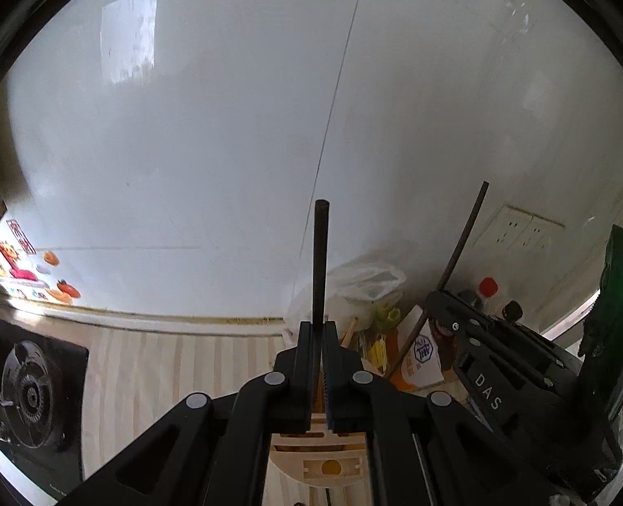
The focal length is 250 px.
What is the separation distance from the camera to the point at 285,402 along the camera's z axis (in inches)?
2.53

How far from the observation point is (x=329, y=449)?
187 mm

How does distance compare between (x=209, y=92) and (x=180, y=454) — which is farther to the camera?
(x=209, y=92)

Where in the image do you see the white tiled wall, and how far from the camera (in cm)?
[189,168], 19.9 cm

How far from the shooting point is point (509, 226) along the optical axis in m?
0.308

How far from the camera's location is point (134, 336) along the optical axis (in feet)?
1.279

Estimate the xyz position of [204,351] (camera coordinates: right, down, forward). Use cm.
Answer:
(-20.0, 18.1, 41.0)

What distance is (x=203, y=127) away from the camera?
172mm

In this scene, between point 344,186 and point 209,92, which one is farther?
point 344,186

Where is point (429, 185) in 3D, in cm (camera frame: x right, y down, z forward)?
(12.8, -7.4, 24.5)

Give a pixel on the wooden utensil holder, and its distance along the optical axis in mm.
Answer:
(319, 455), 181 mm

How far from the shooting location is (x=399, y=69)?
0.150 metres

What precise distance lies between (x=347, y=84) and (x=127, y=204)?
9.43 inches

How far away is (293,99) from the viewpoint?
0.167 m

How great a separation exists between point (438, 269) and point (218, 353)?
16.29 inches

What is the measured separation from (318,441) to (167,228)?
0.273 metres

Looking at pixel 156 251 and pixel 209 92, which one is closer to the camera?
pixel 209 92

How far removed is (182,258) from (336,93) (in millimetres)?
255

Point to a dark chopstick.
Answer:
(320, 254)

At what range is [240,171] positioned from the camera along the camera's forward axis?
212 mm
